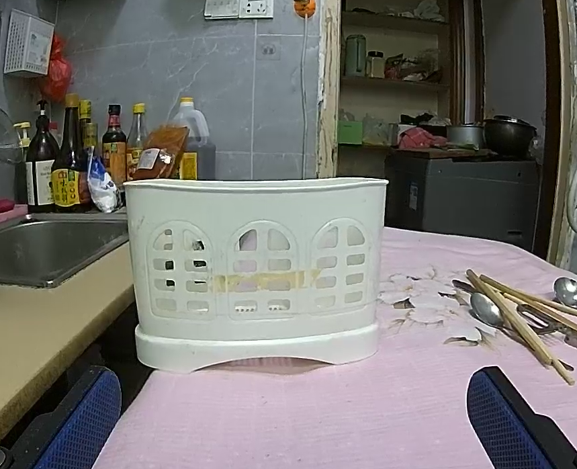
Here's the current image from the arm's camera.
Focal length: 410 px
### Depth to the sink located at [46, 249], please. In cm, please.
76.5

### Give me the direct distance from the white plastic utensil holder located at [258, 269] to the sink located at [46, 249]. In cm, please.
70.3

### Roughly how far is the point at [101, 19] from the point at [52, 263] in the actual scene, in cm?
65.7

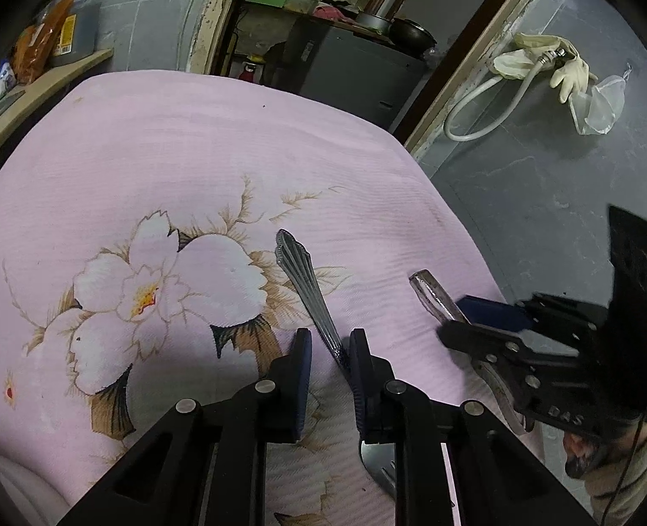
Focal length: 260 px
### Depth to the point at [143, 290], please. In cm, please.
9.5

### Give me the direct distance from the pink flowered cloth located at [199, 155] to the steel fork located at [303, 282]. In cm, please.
11.6

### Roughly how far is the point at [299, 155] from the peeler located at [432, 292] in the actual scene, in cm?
14.9

